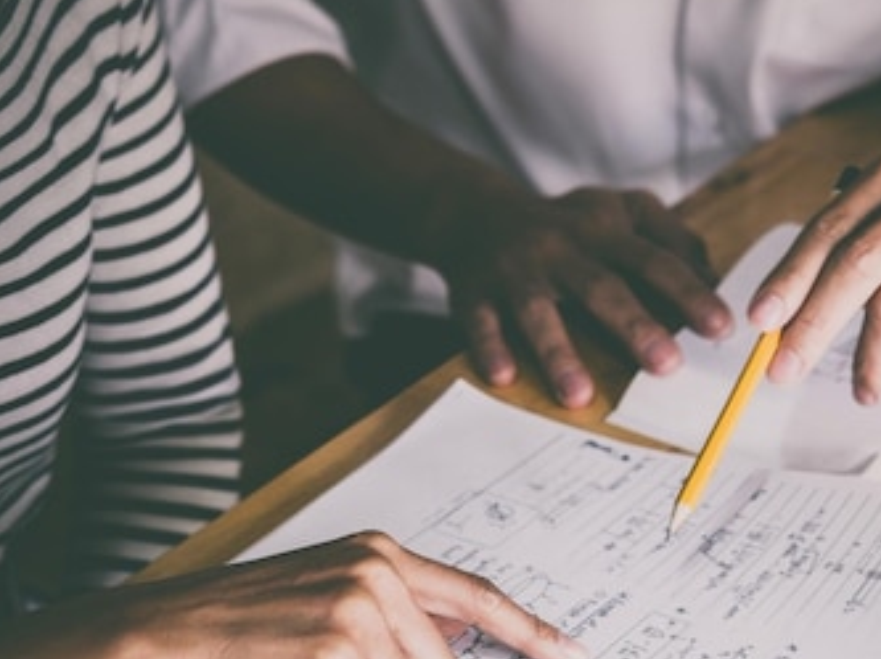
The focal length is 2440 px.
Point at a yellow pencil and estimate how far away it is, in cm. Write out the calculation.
Position in the image: (723, 430)
Endpoints: (668, 535), (773, 332)
Size in the image = sqrt((773 - 668)^2 + (535 - 332)^2) = 229 px
Real size: about 7.9 cm
Distance from the camera = focal length * real size / size in the image = 2440 * 7.9 / 229 = 84.2 cm
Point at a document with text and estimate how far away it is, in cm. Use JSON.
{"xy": [726, 647], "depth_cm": 79.4}
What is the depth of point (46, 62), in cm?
97.4
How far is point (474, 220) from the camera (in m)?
1.077
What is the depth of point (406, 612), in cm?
76.2
